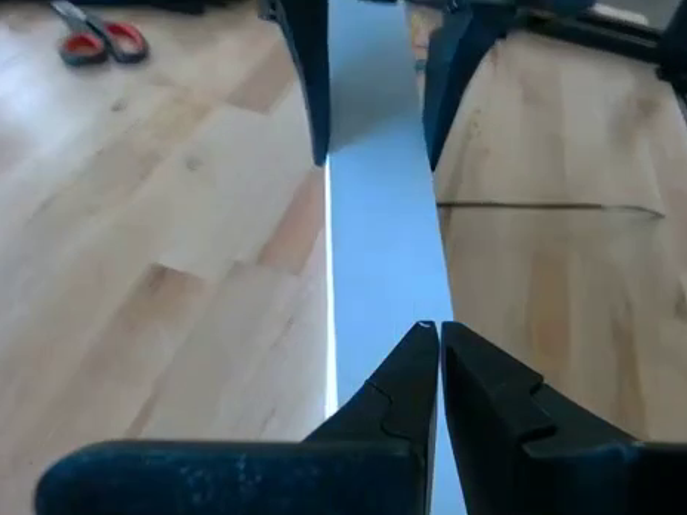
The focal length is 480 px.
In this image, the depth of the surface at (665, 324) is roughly 0.32 meters.
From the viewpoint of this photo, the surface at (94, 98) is 0.43 meters away.
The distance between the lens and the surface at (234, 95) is 0.46 meters.
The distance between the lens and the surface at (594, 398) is 0.27 meters.
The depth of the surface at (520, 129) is 0.47 meters.
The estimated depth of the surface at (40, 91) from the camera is 0.43 meters.
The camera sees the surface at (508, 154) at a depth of 0.43 meters.
